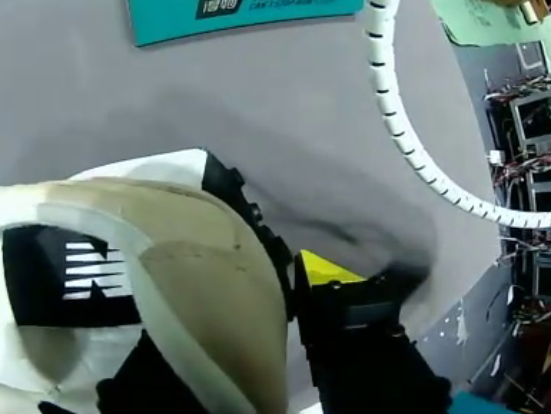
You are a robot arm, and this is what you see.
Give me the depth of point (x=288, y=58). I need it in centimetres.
around 39.8 cm
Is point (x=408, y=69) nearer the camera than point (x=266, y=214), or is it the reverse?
point (x=266, y=214)
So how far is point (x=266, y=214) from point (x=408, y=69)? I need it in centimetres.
around 37.2 cm
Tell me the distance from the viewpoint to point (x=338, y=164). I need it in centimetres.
around 43.2 cm
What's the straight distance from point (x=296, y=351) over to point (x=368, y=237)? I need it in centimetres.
around 20.7 cm
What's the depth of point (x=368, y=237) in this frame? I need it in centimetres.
around 45.6 cm
